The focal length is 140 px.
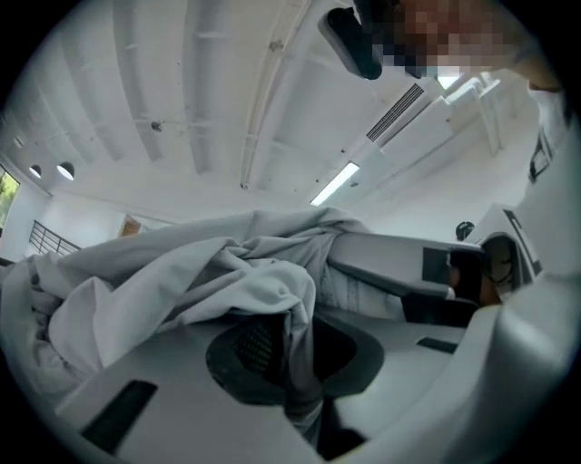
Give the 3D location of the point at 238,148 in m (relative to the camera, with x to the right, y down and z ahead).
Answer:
(-0.977, -1.660, 2.277)

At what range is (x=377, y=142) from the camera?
1.287 meters

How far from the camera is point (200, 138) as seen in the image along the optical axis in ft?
6.607

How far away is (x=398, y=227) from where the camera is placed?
2.221 m

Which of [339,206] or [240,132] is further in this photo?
[339,206]

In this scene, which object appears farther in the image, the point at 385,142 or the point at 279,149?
the point at 279,149

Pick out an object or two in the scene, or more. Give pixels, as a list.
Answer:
- cloth [227, 290]

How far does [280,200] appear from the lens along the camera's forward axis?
3.413m

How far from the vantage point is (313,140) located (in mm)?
1978

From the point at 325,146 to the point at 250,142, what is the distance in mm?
1267

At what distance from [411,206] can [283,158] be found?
2.534 meters

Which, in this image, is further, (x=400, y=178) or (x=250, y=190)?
(x=250, y=190)

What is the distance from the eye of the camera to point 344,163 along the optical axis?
2.150 meters

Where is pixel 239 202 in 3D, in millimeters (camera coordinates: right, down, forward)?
(-1155, -740, 3003)

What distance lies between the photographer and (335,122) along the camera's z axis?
5.358ft

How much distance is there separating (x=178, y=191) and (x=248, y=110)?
234.5cm

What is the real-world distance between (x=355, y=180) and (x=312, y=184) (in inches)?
36.47

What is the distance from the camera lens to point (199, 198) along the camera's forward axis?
105.74 inches
